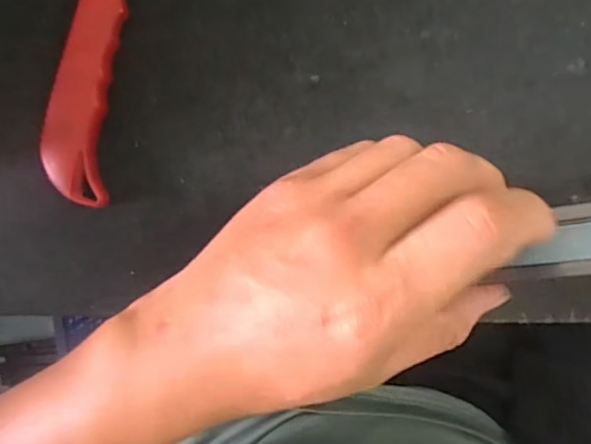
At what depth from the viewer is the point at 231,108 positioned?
0.28m

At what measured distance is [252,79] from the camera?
0.27 m

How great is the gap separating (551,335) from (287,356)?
1.089ft

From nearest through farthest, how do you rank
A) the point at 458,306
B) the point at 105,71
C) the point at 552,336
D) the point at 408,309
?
the point at 408,309 → the point at 458,306 → the point at 105,71 → the point at 552,336

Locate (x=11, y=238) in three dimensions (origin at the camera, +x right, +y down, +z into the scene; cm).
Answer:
(-17.0, 1.0, 28.1)

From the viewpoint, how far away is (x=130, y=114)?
0.27m

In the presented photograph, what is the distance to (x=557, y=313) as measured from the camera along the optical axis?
0.28 metres

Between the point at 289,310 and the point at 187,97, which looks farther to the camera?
the point at 187,97

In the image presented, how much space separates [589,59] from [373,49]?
0.11m

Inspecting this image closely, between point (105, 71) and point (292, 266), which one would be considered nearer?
point (292, 266)

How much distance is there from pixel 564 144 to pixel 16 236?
1.016ft

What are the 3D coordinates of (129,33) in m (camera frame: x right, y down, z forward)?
(-0.095, -0.108, 0.267)

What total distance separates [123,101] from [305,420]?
255mm

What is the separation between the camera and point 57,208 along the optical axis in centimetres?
28.2

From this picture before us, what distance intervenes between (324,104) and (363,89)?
22mm

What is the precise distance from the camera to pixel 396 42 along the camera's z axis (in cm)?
26.9

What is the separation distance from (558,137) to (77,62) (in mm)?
263

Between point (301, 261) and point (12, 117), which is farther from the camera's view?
point (12, 117)

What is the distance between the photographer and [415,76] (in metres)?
0.27

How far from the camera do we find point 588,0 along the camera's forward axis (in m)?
0.26

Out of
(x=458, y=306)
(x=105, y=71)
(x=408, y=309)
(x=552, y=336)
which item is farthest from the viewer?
(x=552, y=336)

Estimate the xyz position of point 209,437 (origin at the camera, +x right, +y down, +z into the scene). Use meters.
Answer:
(-0.071, 0.174, 0.412)

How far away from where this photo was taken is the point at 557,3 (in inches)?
10.39
